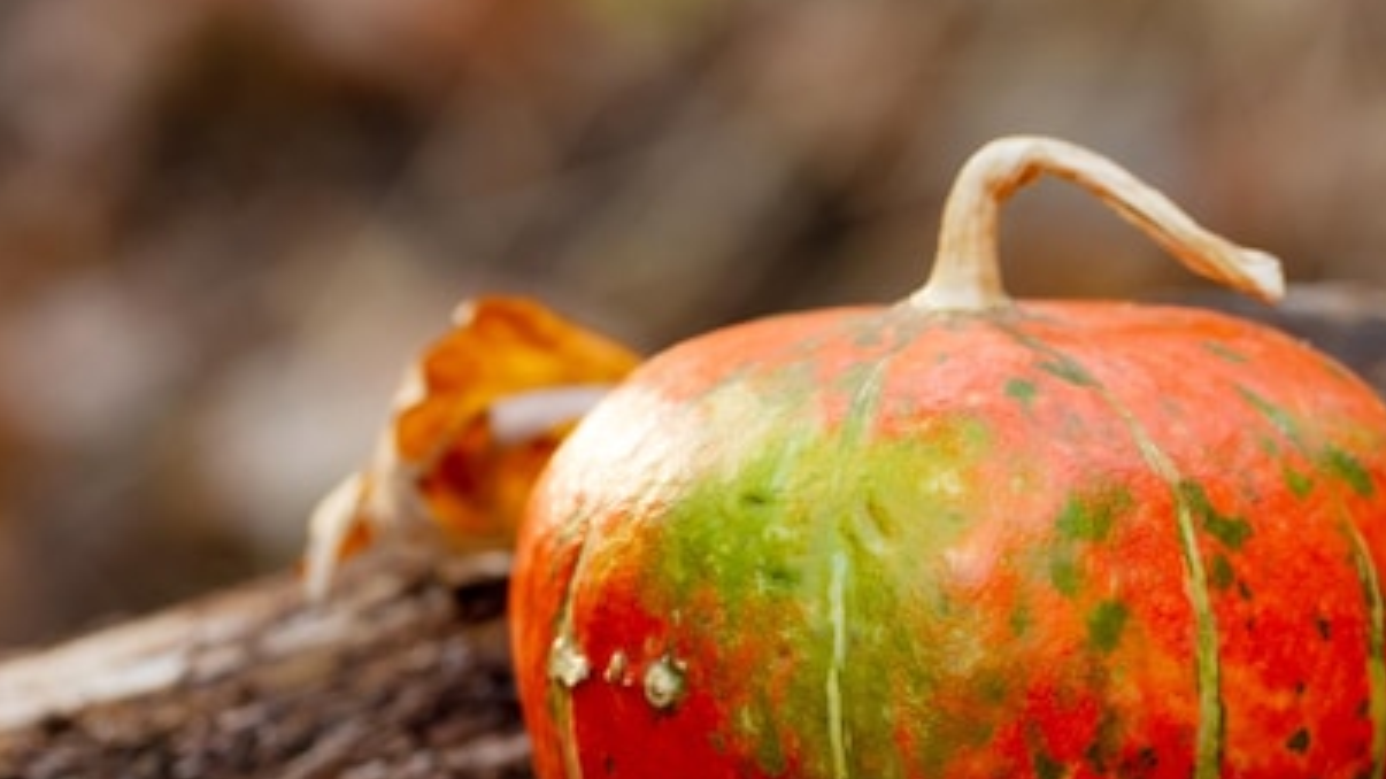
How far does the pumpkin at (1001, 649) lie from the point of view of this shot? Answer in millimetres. Roughly 520 mm
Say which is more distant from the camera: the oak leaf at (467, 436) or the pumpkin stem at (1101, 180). The oak leaf
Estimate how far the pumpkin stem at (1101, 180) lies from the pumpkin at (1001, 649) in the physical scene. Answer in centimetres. Roughly 8.2 cm
